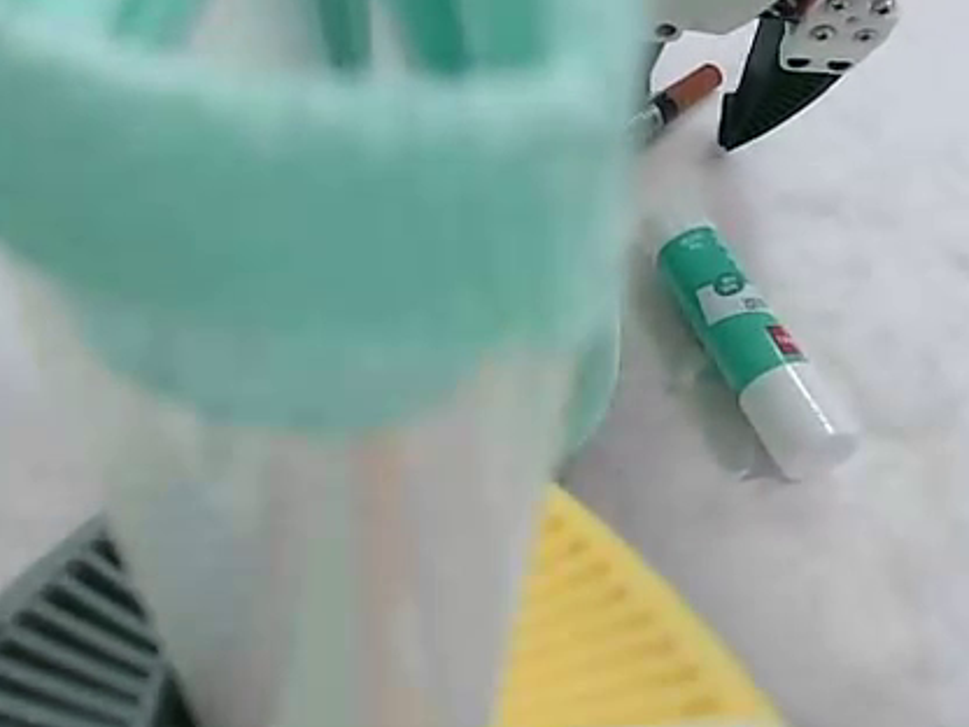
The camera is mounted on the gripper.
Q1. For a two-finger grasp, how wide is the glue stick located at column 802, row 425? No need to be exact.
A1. 19 millimeters

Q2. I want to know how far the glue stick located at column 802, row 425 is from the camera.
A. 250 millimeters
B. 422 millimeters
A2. A

